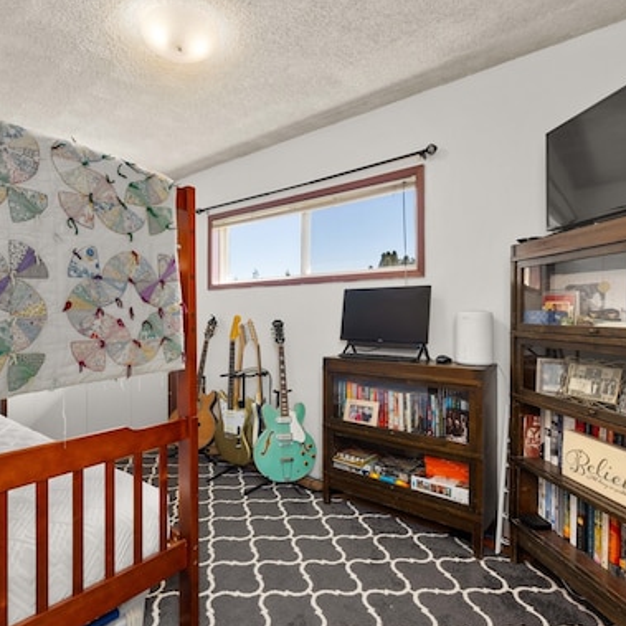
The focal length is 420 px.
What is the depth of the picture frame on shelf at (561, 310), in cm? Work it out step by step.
Endpoints: (542, 308), (579, 308)
Physical span ≈ 16.1 cm
Span in the image = 579 - 542 = 37 px
Depth = focal length * physical span / span in the image = 420 * 16.1 / 37 = 182.8 cm
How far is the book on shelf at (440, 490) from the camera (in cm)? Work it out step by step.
Endpoints: (410, 478), (469, 495)
Physical span ≈ 31.9 cm
Span in the image = sqrt((469 - 410)^2 + (495 - 478)^2) = 61 px
Depth = focal length * physical span / span in the image = 420 * 31.9 / 61 = 219.6 cm
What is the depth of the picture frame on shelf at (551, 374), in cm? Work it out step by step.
Endpoints: (551, 357), (551, 395)
Physical span ≈ 16.7 cm
Span in the image = 395 - 357 = 38 px
Depth = focal length * physical span / span in the image = 420 * 16.7 / 38 = 184.6 cm
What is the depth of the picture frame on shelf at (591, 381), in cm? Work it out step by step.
Endpoints: (566, 379), (621, 387)
Physical span ≈ 22.3 cm
Span in the image = sqrt((621 - 566)^2 + (387 - 379)^2) = 56 px
Depth = focal length * physical span / span in the image = 420 * 22.3 / 56 = 167.2 cm
